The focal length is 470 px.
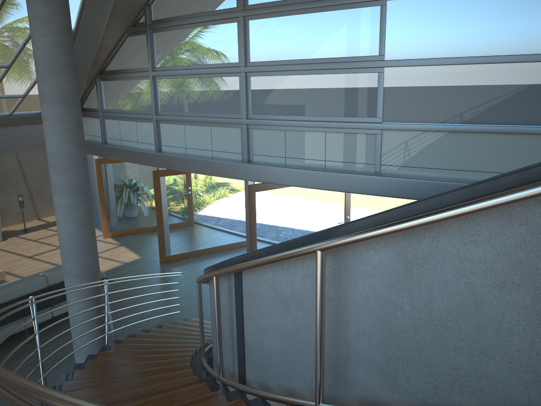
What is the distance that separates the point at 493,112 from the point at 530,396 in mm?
5437

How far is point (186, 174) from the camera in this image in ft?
31.9

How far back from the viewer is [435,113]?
6501 mm

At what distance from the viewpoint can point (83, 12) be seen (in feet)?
27.8

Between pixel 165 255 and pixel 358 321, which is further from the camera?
pixel 165 255

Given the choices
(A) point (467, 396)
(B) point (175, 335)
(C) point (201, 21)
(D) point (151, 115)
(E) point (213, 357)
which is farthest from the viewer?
(D) point (151, 115)

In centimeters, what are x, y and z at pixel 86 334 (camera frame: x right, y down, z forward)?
(-204, 147, 521)

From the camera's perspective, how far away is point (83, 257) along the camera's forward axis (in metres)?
5.02

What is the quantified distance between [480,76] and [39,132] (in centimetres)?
1147

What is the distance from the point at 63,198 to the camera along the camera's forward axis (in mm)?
4825

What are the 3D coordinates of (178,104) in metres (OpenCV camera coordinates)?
(-1.81, -1.94, 9.28)

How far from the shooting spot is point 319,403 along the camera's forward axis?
2041 millimetres

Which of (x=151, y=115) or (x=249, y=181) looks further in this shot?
(x=151, y=115)

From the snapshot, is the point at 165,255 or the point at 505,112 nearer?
the point at 505,112

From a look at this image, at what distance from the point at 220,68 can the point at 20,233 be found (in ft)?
24.3

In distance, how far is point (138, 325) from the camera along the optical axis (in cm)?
730

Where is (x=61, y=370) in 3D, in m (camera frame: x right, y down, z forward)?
(-2.76, 2.21, 6.17)

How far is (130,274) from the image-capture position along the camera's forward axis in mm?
9286

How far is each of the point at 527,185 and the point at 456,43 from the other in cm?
559

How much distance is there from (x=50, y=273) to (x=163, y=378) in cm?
440

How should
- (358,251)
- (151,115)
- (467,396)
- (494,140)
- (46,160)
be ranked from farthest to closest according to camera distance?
(46,160)
(151,115)
(494,140)
(358,251)
(467,396)

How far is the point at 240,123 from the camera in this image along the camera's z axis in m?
8.29

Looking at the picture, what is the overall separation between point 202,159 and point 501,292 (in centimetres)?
759
